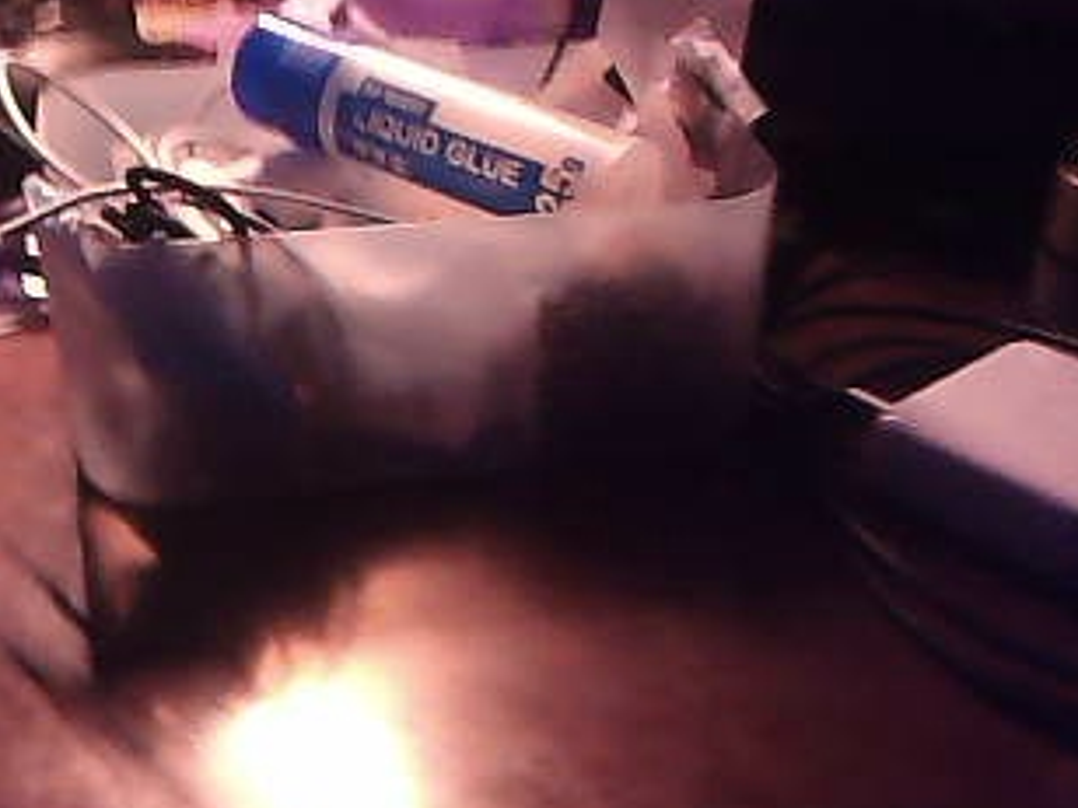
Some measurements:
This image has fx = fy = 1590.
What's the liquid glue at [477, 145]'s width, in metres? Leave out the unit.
0.036
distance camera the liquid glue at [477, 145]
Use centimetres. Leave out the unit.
48.8
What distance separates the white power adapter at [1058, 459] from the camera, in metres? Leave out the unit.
0.454
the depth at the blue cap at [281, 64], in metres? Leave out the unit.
0.527
